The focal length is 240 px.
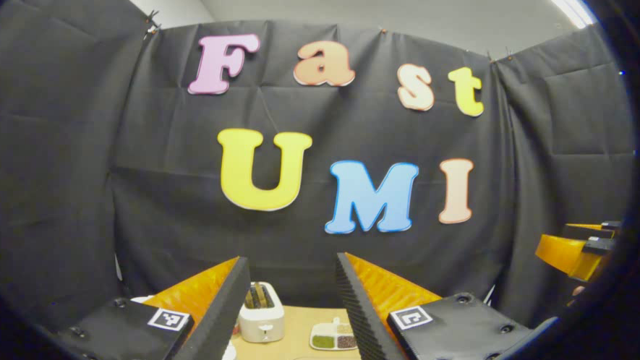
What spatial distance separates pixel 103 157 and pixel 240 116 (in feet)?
2.243

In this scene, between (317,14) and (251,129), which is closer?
(251,129)

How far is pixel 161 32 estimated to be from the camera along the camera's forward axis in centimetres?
80.8

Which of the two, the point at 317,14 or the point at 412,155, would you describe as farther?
the point at 317,14

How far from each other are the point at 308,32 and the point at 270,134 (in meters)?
0.585

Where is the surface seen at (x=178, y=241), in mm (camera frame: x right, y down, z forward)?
(-575, 313, 800)

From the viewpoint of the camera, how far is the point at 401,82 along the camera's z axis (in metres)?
0.822

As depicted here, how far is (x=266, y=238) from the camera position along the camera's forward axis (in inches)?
33.76

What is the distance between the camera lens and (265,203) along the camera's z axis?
0.842m

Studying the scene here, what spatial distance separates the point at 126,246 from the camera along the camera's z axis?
2.449 ft

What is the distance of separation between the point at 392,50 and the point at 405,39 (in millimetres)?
121

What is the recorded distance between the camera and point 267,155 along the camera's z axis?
33.64 inches

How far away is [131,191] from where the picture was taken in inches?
30.09

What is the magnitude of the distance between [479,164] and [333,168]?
63.3cm

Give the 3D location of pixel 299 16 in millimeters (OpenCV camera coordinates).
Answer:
(-182, -2303, 2186)

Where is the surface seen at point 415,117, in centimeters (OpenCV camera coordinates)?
(39.0, -27.1, 84.0)

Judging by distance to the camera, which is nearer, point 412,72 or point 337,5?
point 412,72

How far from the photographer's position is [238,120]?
843 millimetres

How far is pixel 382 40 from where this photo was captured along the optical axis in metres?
0.834

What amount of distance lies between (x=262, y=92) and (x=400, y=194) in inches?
28.27

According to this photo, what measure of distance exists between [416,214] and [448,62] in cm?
78.3
